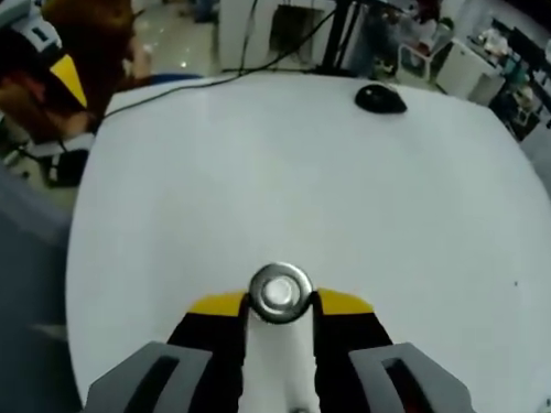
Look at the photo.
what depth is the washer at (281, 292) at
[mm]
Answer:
131 millimeters.
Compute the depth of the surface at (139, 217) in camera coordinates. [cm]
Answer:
21.1 centimeters.
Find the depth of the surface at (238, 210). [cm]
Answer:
23.0 centimeters.
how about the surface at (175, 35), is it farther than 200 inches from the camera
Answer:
No.
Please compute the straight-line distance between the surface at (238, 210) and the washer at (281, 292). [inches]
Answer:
4.6 inches.
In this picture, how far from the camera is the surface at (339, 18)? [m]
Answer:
0.461 meters.
